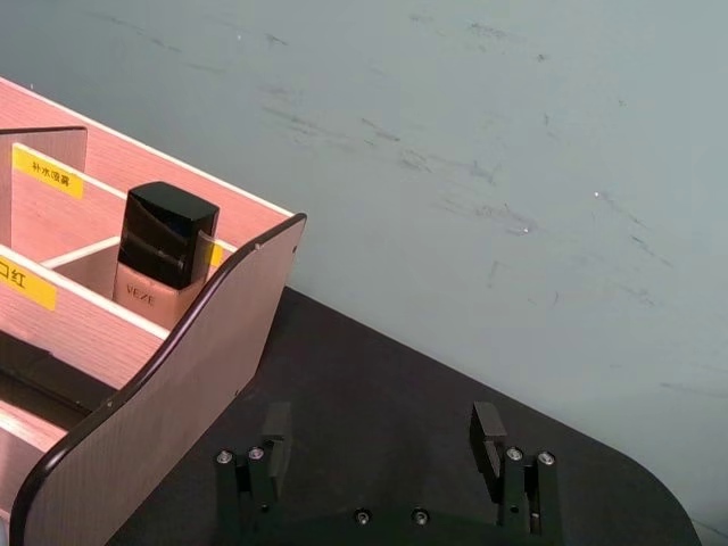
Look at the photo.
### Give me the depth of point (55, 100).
0.497 m

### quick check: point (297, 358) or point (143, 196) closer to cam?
point (143, 196)

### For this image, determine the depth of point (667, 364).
0.404 m

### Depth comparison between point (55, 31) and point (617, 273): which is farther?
point (55, 31)

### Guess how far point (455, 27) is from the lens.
0.360 m

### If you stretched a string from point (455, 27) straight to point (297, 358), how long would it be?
0.300 m

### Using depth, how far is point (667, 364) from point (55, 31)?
0.692 m

